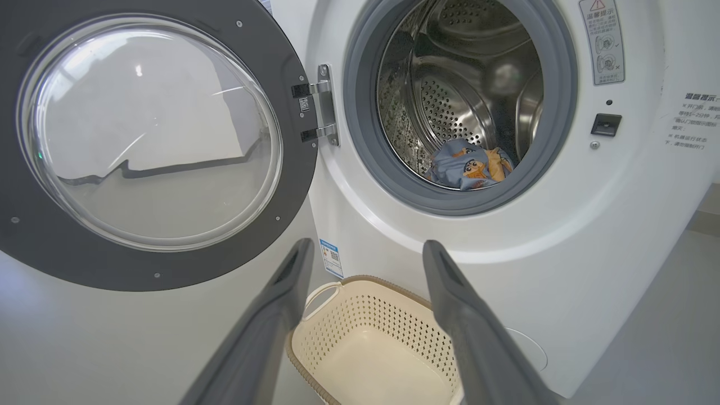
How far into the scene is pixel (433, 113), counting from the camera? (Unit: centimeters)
It's roughly 67.7 cm from the lens.

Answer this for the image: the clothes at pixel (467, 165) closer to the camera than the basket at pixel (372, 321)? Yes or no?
Yes

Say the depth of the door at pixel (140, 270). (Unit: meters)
About 0.373 m from the camera.

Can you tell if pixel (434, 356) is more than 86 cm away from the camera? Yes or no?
No

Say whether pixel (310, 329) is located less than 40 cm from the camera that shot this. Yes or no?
No

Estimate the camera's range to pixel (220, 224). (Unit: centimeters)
Pixel (220, 224) sits about 41.7 cm away.

